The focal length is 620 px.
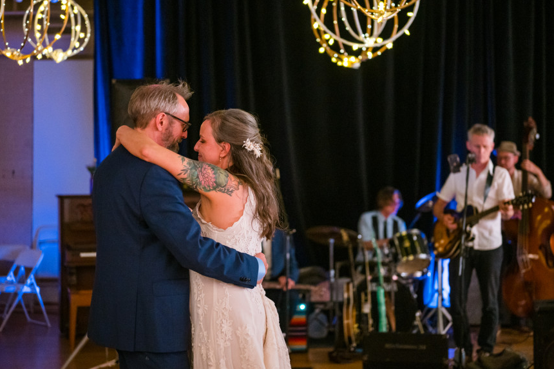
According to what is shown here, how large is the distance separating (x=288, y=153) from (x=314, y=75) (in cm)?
93

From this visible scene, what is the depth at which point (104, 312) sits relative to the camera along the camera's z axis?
218 centimetres

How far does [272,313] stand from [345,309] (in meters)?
3.27

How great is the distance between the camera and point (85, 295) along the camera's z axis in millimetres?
5342

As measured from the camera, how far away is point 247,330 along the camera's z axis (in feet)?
7.38

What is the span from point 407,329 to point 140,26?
423 centimetres

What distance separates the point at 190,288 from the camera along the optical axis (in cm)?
231

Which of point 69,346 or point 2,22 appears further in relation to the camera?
point 69,346

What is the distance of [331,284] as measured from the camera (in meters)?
6.00

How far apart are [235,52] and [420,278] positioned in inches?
120

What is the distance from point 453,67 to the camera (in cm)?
662

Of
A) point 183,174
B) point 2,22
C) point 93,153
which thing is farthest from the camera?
point 93,153

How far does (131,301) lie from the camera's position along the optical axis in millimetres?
2134

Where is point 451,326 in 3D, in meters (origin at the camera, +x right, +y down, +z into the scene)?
(1.81, 1.48, 6.38)

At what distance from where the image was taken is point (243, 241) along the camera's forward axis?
2.32 metres

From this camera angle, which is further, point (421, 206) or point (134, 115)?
point (421, 206)

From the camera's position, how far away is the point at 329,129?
268 inches

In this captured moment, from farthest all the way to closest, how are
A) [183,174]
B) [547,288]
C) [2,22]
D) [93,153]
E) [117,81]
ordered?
[93,153]
[117,81]
[547,288]
[2,22]
[183,174]

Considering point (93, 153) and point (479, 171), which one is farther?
point (93, 153)

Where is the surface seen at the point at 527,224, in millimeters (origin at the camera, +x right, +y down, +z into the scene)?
(1997, 315, 4851)

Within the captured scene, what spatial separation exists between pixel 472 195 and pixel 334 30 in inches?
115

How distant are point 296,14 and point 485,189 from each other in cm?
303

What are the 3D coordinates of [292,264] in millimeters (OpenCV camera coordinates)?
(154, 769, 5976)
